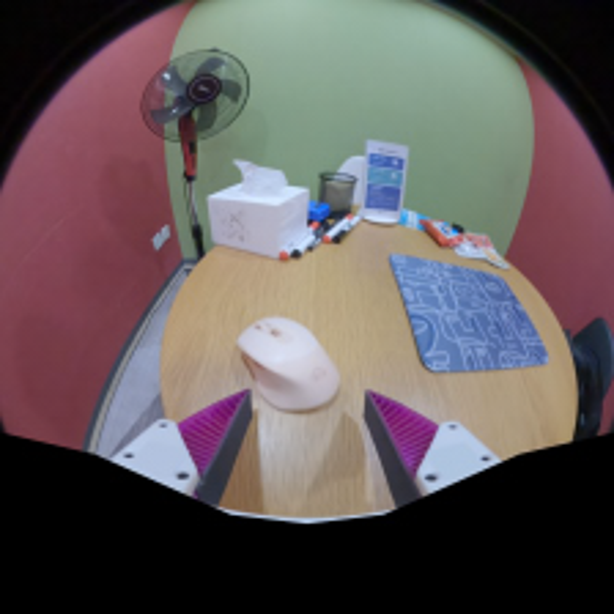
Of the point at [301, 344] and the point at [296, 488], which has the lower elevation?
The point at [296, 488]
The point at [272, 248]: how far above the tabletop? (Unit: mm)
Approx. 19 mm
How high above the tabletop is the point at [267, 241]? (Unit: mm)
Approx. 30 mm
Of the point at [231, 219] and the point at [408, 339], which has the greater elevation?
The point at [231, 219]
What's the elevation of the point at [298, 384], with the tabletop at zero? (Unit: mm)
Approx. 30 mm
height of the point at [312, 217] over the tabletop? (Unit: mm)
Approx. 25 mm
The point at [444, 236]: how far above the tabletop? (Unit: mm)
Approx. 22 mm
